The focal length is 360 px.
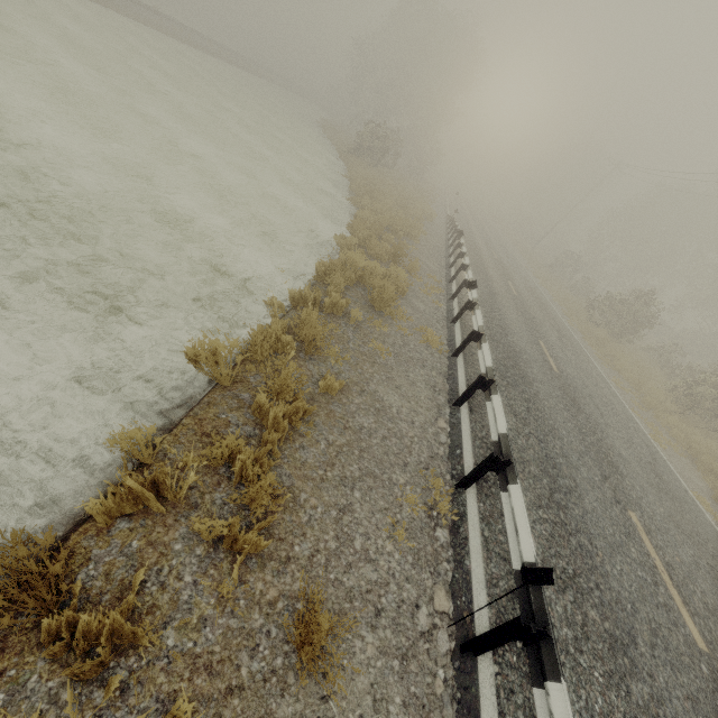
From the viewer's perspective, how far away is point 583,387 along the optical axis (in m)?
11.4

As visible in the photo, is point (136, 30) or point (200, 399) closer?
point (200, 399)

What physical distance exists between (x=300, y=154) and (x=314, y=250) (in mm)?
13980

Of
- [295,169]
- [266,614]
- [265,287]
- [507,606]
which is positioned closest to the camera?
[266,614]

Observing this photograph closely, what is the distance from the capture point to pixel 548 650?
3.01m

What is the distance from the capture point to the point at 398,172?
34844 mm

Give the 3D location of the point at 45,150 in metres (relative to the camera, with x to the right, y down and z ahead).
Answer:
(-6.90, -4.58, 7.90)

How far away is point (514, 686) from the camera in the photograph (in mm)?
3352

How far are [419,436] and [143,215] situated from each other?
742 centimetres

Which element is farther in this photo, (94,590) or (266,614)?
(266,614)

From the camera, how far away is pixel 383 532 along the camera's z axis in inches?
162

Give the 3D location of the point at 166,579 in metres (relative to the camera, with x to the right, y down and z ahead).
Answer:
(-1.52, 1.74, 2.83)

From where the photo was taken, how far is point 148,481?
3.22m

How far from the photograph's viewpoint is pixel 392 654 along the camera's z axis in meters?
3.21

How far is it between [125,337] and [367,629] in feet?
15.4

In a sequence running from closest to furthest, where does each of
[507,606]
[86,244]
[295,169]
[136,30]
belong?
[507,606], [86,244], [295,169], [136,30]

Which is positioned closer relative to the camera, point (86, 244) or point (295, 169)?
point (86, 244)

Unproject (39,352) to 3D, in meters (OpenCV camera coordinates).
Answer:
(-3.80, -0.07, 4.28)

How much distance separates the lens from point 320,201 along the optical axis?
597 inches
